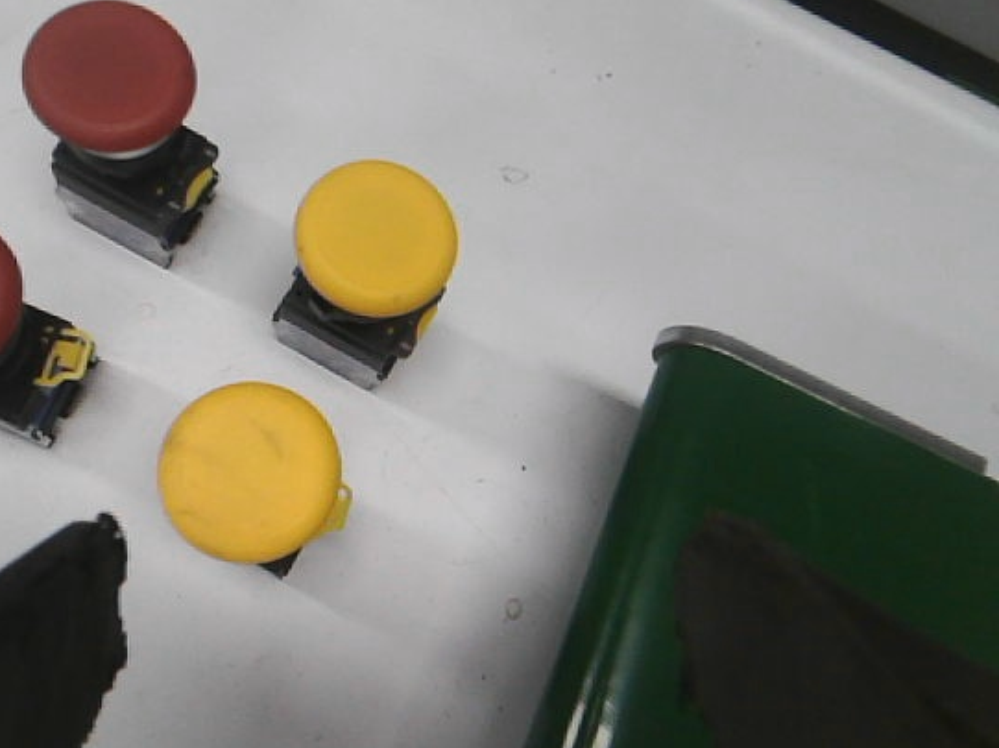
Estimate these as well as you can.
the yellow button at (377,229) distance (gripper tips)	11.5 centimeters
